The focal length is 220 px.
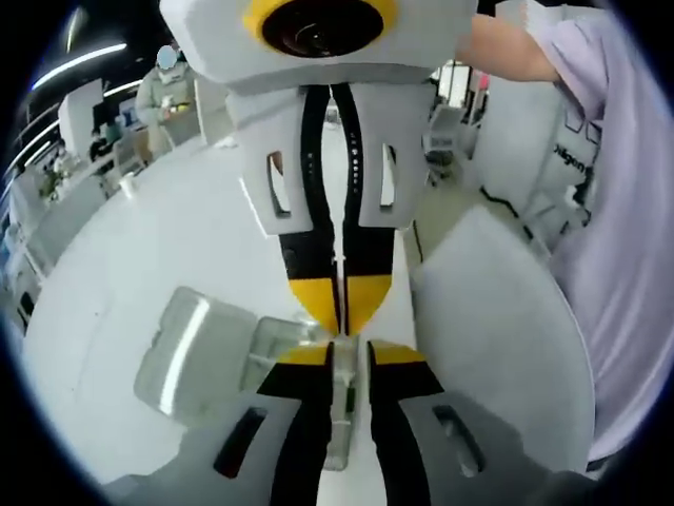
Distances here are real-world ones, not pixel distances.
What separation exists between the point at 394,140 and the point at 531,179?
223.7 cm

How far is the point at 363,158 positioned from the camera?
0.080m

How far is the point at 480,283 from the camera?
0.730 ft

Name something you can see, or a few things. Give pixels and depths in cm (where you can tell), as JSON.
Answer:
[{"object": "white table", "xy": [158, 242], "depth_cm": 38.1}, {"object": "fixture", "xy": [272, 353], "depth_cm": 20.9}, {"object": "clear divider", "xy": [339, 406]}]

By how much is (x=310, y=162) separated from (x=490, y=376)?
25.4 centimetres

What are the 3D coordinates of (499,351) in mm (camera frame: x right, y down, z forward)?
(160, 111, 171)

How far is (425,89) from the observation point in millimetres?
65

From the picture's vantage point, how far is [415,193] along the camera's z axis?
8.6cm

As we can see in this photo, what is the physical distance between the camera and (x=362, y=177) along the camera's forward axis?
0.275ft

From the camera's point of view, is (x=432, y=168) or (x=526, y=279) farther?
(x=432, y=168)

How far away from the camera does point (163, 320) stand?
0.610ft

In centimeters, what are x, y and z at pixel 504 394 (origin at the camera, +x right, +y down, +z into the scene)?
(16.1, 15.2, 14.2)

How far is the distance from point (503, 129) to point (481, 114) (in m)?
0.634

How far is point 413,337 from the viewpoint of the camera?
27.7 centimetres

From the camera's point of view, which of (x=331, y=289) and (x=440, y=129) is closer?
(x=331, y=289)

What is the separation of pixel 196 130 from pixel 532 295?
1.735 metres

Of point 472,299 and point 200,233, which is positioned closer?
point 472,299

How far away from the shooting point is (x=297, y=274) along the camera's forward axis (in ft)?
0.334
